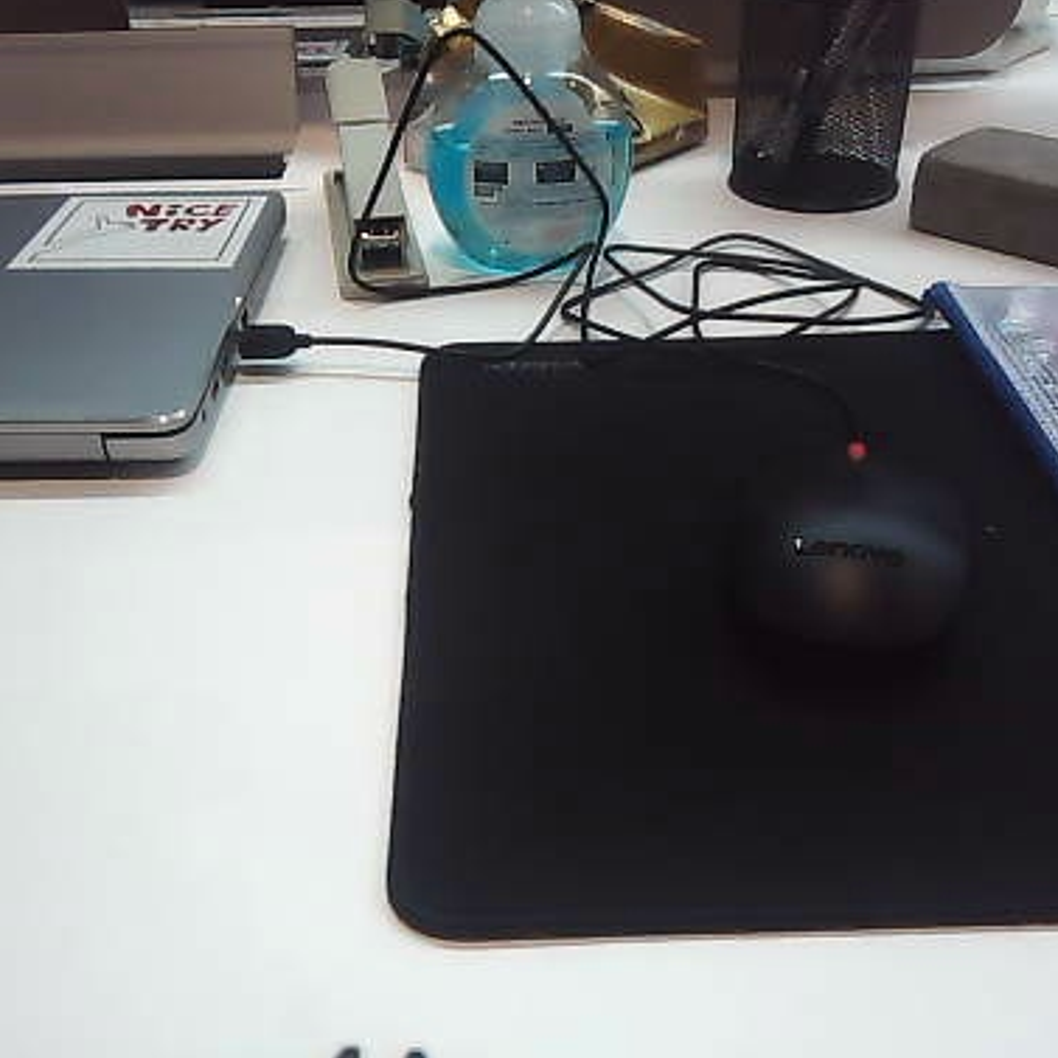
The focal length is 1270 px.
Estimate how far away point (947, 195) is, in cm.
57.1
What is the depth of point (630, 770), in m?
0.296
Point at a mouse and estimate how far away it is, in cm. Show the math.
Location: (854, 543)
Opposite edges: (733, 554), (966, 554)
Span in pixels = 966 − 733 = 233 px
Real span ≈ 5.8 cm
Distance from the camera = focal length × real span ÷ span in pixels = 1270 × 5.8 ÷ 233 = 31.6 cm
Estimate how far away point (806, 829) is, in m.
0.280
